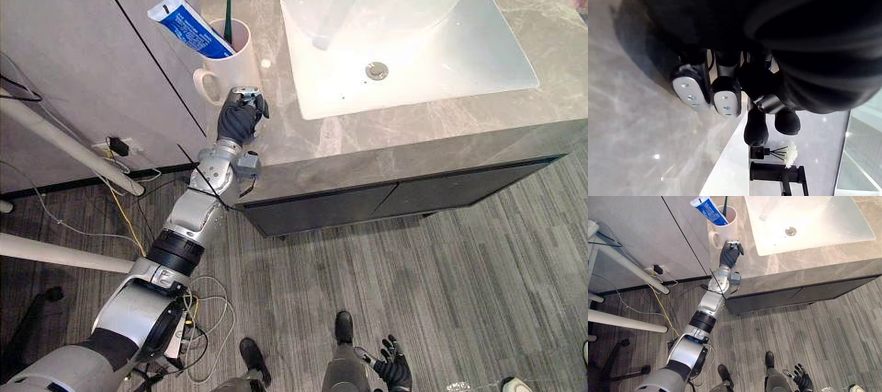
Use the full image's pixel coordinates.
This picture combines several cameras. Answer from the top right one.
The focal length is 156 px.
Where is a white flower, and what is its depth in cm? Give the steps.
Pixel: (788, 153)
Opposite edges: (788, 168), (794, 142)
Size in the image = sqrt((794 - 788)**2 + (168 - 142)**2) = 27 px
Physical size ~ 8.4 cm
Distance = focal length * physical size / size in the image = 156 * 8.4 / 27 = 48.5 cm
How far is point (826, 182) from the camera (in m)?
0.548
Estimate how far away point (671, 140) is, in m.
0.092
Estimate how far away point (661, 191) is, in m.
0.085
